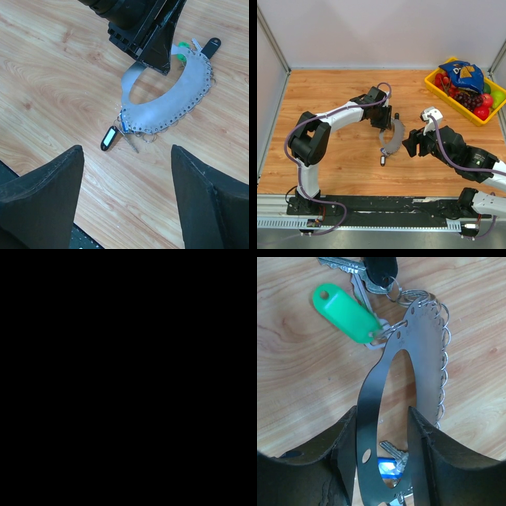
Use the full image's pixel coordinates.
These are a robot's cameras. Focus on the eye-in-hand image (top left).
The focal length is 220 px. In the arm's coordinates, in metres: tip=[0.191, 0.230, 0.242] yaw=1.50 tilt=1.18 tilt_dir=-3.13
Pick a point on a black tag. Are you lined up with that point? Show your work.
Black tag: pixel (109, 137)
Going straight down, the gripper lands at: (153, 174)
Error right in the image ≈ -0.071 m
Error up in the image ≈ 0.063 m
Image right, in the arm's axes = (cos(yaw), sin(yaw)) = (cos(1.50), sin(1.50)) = (0.071, 0.997)
Image up, in the arm's axes = (-sin(yaw), cos(yaw)) = (-0.997, 0.071)
Move = error right · image right + error up · image up = -0.071 · (0.071, 0.997) + 0.063 · (-0.997, 0.071) = (-0.068, -0.066) m
Goal = tip + move = (0.191, 0.230) + (-0.068, -0.066) = (0.123, 0.164) m
Distance to move = √((-0.068)² + (-0.066)²) = 0.095 m
Lined up (within 0.02 m)? 0.095 ≥ 0.02, so no
